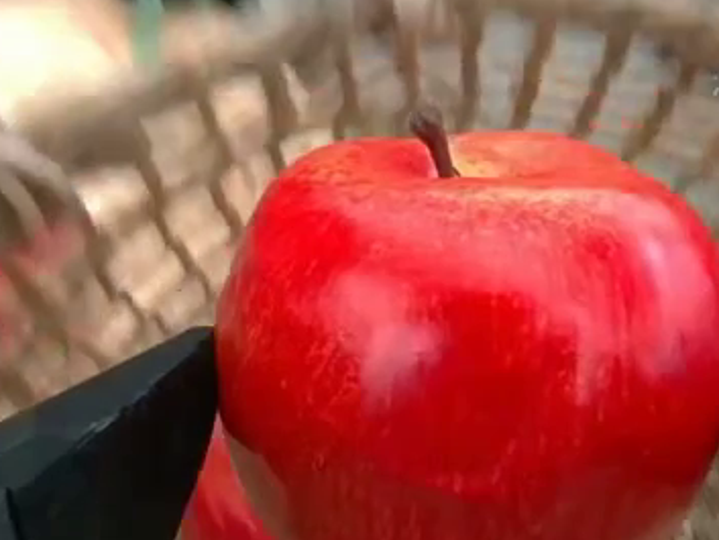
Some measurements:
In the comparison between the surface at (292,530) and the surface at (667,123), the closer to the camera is the surface at (292,530).
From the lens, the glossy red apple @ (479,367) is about 7 cm away.
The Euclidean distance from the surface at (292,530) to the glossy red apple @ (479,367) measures 3 cm.
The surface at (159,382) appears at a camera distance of 9 cm.
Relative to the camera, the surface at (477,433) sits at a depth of 7 cm.
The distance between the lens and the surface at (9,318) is 19 cm.
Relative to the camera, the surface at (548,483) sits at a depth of 7 cm.
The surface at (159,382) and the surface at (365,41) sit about 12 cm from each other.
